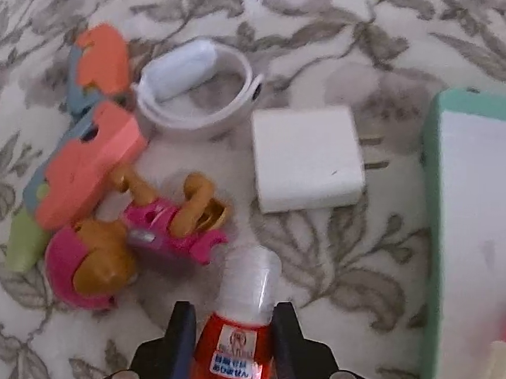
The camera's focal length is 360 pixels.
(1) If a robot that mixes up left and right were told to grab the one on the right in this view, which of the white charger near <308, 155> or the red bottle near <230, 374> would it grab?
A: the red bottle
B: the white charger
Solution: A
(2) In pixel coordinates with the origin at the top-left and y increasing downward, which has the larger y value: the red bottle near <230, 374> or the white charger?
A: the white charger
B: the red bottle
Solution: B
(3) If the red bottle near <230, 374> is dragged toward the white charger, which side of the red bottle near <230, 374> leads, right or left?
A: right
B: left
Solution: A
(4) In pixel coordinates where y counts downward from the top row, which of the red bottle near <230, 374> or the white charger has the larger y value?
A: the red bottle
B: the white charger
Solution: A
